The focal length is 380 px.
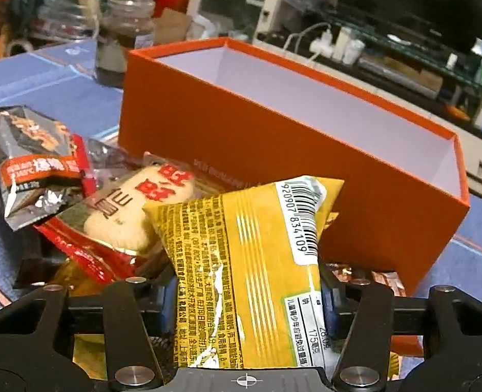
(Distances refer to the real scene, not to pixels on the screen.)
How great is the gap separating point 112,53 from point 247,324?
1.479 feet

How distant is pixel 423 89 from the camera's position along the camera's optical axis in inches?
54.80

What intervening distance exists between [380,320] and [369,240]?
194 mm

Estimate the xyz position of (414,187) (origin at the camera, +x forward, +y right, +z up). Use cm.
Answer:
(22.8, 11.1, 0.5)

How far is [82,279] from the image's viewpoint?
0.568 ft

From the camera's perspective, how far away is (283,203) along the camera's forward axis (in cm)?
12.9

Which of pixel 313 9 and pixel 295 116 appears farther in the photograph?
pixel 313 9

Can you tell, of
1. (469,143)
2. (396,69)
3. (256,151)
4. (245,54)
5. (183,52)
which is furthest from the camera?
(396,69)

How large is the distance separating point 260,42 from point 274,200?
5.330 ft

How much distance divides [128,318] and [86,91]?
0.45m

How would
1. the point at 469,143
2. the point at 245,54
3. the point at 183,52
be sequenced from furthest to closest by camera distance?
the point at 469,143, the point at 245,54, the point at 183,52

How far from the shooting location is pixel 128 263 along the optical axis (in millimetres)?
164

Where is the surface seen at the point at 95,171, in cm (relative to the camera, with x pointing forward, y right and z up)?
(23.0, -9.3, 1.5)

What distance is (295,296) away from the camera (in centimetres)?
10.8

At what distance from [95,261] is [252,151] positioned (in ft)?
0.48

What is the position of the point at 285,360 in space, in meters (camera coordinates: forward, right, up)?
(0.098, 0.012, -0.045)

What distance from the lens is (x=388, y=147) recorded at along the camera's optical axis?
0.39 metres

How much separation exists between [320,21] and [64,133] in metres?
1.56

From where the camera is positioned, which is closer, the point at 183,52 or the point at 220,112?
the point at 220,112

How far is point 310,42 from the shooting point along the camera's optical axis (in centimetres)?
152.6

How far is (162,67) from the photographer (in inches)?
11.04

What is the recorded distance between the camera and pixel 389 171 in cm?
23.2

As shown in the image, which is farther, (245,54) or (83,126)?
(245,54)
